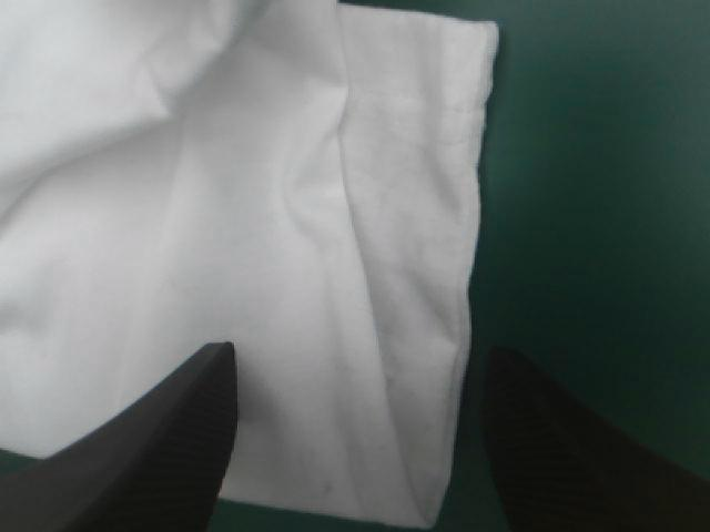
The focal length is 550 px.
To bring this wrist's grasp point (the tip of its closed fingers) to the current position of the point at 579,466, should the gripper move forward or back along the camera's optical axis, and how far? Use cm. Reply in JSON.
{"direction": "back", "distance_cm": 4.7}

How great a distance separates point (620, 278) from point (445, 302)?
1.46 inches

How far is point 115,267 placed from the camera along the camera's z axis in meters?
0.152

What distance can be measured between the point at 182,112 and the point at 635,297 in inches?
4.54

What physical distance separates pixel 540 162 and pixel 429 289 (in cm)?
3.7

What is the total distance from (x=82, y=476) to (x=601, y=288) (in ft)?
0.337

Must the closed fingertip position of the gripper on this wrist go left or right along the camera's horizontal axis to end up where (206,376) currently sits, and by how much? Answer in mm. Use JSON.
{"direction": "left", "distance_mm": 28}

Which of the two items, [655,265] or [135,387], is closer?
[655,265]

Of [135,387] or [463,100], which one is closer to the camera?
[463,100]

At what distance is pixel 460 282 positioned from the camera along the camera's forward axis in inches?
4.89

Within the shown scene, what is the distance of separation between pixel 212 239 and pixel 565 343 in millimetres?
89

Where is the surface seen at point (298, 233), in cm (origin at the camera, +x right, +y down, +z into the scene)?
(-1.3, -0.2, 13.3)

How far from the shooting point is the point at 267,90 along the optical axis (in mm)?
133

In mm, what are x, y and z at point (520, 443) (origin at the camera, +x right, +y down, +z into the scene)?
(30, 36, 98)

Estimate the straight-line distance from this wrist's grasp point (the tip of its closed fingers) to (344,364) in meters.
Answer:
0.008

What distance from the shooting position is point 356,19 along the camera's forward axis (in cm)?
12.0

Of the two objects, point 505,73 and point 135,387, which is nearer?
point 505,73

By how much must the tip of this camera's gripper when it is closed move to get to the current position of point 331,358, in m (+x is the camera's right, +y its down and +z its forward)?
(-0.007, -0.004, 0.008)

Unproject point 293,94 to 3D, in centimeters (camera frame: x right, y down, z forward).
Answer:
(-1.4, -3.5, 13.1)

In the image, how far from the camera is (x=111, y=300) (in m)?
0.152

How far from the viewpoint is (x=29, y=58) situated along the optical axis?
148 mm

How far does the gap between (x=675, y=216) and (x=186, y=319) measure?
0.116 metres

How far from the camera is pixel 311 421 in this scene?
133mm

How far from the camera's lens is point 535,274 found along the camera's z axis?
0.124m

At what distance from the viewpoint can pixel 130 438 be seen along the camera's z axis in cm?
8.0
